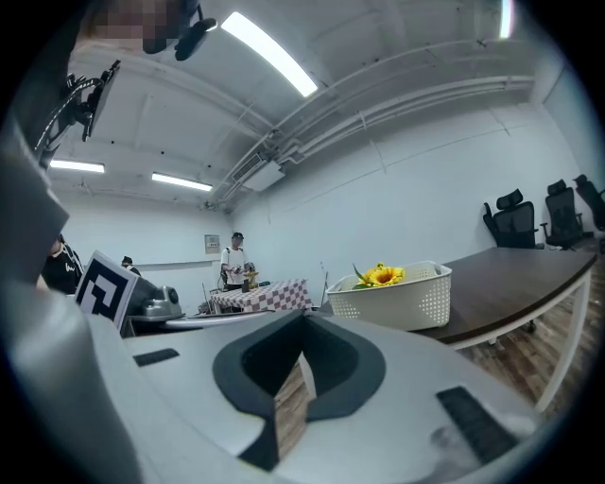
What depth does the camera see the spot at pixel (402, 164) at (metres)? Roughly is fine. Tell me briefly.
Around 1.7 m.
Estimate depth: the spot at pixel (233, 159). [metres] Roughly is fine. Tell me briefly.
Roughly 2.7 m from the viewpoint.
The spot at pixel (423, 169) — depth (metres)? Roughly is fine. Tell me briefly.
1.5 m or so.
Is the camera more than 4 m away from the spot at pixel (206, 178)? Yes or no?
No
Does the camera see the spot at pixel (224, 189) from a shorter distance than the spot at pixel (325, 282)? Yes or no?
No
